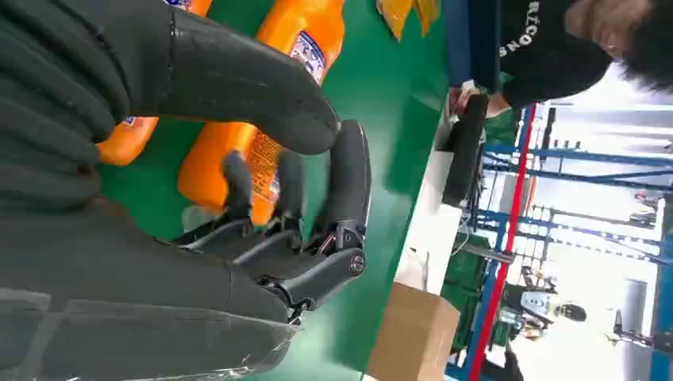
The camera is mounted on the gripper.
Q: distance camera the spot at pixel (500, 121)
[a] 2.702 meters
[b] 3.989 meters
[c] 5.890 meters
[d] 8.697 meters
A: [a] 2.702 meters
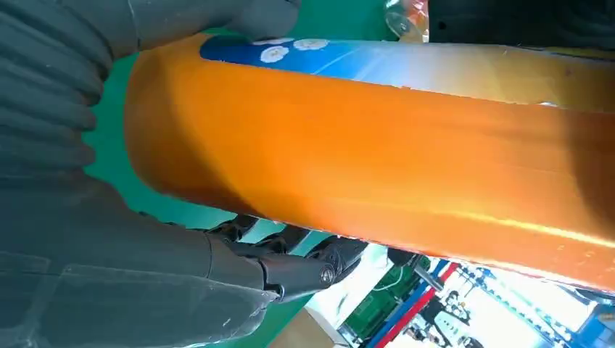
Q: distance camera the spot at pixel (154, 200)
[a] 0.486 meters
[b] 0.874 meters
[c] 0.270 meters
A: [c] 0.270 meters
